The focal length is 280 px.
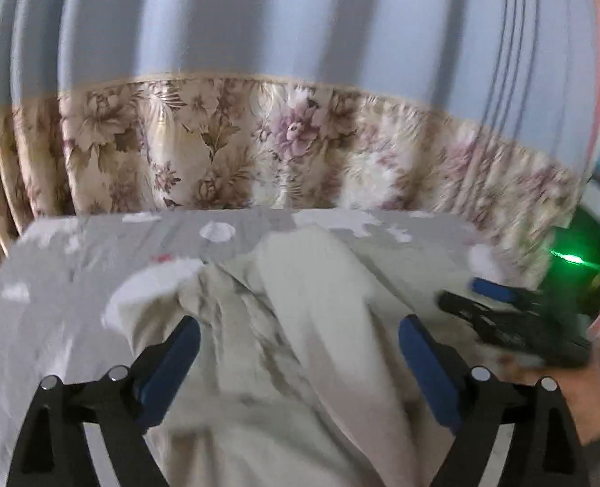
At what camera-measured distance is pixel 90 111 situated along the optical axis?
356mm

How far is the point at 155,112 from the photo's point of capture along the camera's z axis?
1.238 ft

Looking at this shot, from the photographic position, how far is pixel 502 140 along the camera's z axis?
60.2 centimetres

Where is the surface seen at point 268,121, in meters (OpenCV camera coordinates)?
(-0.065, -0.252, 0.526)

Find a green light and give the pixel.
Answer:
[572,258]

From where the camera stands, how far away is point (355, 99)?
1.827 feet

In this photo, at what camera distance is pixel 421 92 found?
49.0 centimetres

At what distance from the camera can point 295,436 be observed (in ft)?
0.647

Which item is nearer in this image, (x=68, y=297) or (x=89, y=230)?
(x=68, y=297)

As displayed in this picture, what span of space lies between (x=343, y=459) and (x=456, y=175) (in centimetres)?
68.6

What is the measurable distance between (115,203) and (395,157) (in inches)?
25.86

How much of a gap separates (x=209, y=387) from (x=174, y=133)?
39.3cm

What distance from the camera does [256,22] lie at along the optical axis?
0.382 meters

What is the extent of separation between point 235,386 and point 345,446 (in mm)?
118

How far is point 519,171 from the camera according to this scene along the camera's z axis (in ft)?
2.198

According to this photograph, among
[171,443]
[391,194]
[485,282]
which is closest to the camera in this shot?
[171,443]

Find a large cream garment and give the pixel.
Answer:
(298,331)

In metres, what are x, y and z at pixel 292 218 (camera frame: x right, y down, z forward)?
(-0.014, -0.046, 0.509)

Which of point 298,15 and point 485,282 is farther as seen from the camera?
point 298,15
